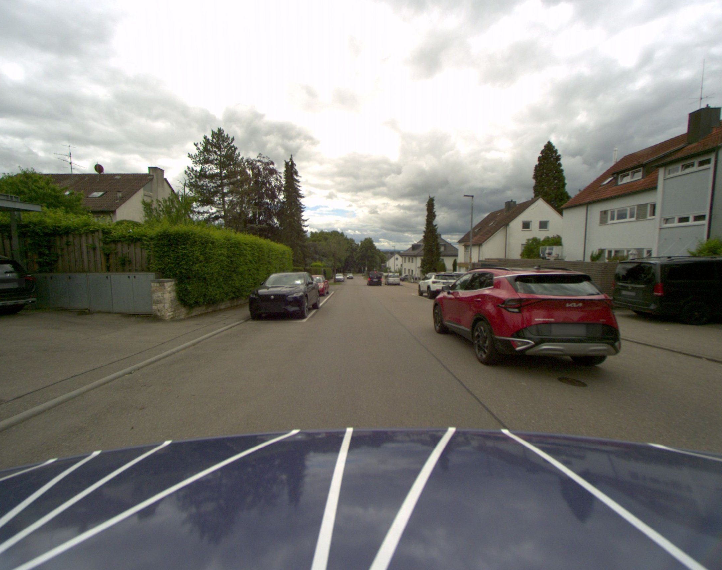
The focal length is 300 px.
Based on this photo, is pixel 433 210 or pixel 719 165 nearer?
pixel 719 165

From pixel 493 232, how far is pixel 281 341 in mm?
34898

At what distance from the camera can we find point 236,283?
1260 cm

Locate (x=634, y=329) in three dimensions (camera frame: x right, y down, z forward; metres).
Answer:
(2.81, 0.46, 3.24)

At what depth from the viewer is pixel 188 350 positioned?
6506mm

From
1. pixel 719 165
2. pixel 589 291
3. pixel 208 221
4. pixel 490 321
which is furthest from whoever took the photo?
pixel 208 221

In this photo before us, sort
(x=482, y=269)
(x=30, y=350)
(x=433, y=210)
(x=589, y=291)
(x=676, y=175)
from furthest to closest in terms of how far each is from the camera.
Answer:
1. (x=433, y=210)
2. (x=482, y=269)
3. (x=676, y=175)
4. (x=30, y=350)
5. (x=589, y=291)

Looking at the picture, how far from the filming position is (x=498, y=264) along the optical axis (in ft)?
79.1

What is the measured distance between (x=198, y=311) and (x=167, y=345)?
3.90 meters

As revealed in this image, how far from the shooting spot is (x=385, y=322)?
9960 mm

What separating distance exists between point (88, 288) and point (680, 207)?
2549 cm

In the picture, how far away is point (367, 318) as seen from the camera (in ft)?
35.5

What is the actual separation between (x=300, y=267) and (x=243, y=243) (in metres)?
25.0

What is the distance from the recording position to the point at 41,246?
8.88 meters

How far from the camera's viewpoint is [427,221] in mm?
45102

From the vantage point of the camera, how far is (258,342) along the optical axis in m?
7.49

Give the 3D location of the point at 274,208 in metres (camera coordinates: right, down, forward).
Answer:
(-13.39, -11.71, 45.57)

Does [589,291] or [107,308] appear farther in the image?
[107,308]

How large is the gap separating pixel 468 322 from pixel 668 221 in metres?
18.3

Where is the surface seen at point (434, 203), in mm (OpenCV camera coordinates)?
(10755, -11943, 44637)

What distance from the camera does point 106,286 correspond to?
28.7 feet

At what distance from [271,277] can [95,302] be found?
30.7 feet
